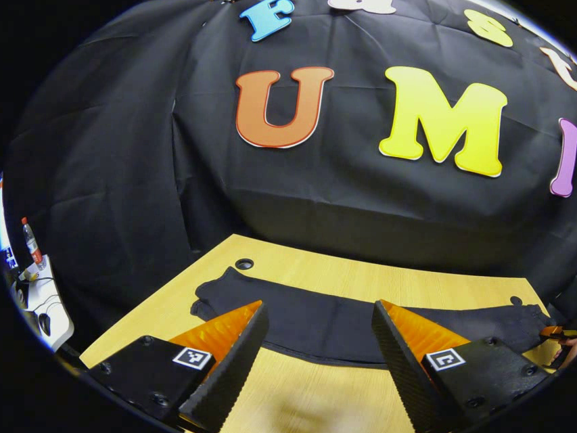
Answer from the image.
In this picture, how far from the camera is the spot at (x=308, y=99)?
About 52.1 cm.
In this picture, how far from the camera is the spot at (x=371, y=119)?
About 47.1 cm.
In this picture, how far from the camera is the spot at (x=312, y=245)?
About 66.3 cm.
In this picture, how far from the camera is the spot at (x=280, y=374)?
About 26.6 cm.
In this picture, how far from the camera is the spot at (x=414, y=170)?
About 46.7 cm.
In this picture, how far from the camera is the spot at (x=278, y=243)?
About 71.3 cm.
